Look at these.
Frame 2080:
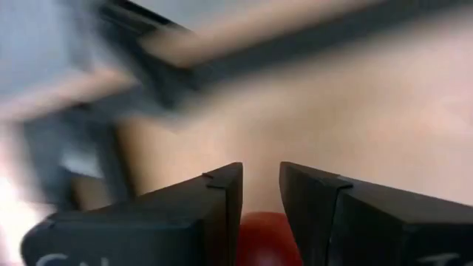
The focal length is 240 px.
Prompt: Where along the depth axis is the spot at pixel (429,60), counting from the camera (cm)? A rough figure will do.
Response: 11 centimeters

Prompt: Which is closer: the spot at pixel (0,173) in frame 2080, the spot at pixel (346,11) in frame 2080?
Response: The spot at pixel (346,11) in frame 2080

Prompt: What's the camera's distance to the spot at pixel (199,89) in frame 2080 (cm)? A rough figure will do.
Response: 15 centimeters

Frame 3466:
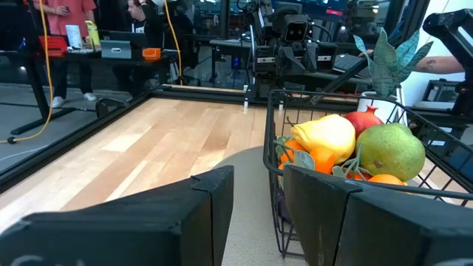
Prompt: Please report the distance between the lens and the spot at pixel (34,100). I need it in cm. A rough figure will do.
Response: 296 centimeters

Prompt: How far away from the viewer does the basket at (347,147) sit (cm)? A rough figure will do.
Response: 34 centimeters

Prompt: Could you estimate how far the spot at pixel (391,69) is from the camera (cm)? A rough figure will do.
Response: 60 centimeters

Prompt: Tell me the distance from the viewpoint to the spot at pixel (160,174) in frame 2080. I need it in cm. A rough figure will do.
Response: 16 centimeters

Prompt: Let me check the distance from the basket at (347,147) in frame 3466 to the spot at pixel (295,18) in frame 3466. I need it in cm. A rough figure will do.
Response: 33 centimeters

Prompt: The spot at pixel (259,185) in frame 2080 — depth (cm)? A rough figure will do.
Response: 14 centimeters

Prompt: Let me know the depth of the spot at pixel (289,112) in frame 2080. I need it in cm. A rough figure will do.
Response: 13 centimeters

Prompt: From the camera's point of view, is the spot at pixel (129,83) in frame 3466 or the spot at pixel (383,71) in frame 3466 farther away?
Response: The spot at pixel (129,83) in frame 3466

